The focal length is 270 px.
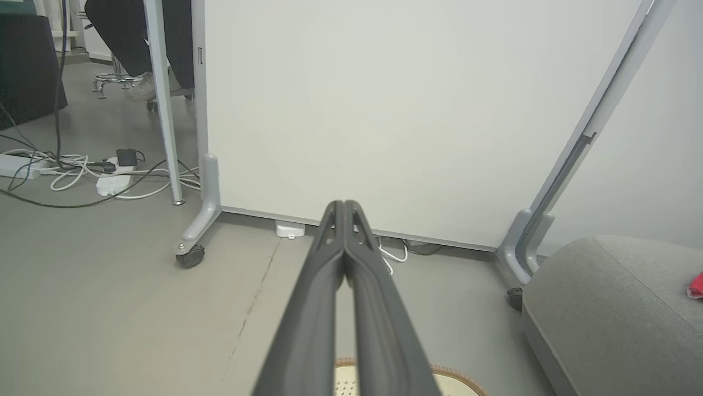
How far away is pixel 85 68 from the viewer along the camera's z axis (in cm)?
236.4

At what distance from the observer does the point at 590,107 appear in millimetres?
676

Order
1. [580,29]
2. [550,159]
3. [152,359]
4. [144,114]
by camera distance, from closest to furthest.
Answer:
[152,359] → [580,29] → [550,159] → [144,114]

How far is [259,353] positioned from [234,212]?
0.437 metres

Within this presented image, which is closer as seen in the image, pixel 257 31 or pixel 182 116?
pixel 257 31

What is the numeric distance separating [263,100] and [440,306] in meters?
0.729

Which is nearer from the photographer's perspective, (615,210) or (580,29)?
(580,29)

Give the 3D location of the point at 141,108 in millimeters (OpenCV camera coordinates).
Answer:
(-1371, -527, 1701)

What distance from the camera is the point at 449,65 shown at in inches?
24.97

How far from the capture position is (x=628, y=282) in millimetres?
443

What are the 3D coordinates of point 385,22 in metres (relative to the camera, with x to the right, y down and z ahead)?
(0.075, -0.374, 0.593)

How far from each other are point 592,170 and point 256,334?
1.002 meters

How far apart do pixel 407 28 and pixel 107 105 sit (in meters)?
2.018

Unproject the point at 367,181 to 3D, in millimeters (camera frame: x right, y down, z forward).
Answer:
(45, -23, 786)

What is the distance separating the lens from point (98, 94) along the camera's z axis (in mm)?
1798

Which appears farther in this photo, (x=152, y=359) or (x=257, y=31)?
(x=257, y=31)

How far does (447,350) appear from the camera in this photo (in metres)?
0.632

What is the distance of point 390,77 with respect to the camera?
649 millimetres

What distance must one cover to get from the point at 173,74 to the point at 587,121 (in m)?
1.699

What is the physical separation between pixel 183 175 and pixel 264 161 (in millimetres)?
551

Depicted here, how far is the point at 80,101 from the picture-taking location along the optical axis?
1658 millimetres

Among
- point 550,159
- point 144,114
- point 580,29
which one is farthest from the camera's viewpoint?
point 144,114

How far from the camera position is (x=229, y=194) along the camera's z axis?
0.811m
